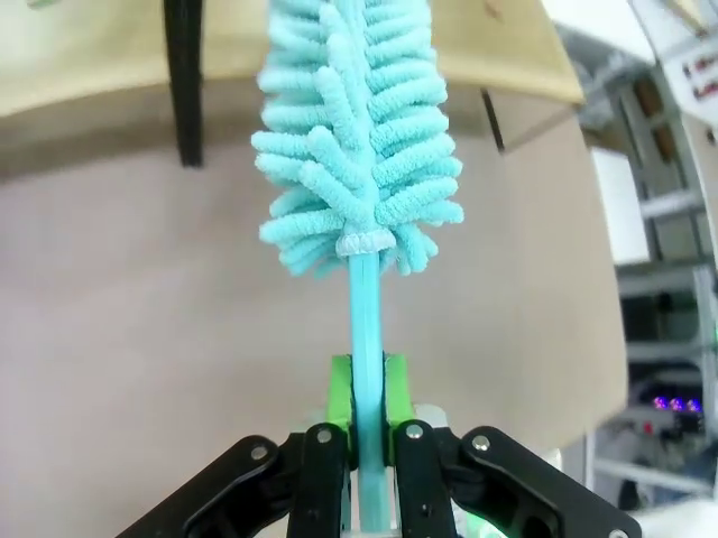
Seen from the camera, the teal duster seen at (360,167) lies at a depth of 11.2 cm.
The distance between the camera and the surface at (49,260) comes out to 32.3 cm.
The surface at (420,169) appears at a camera distance of 12.0 cm.
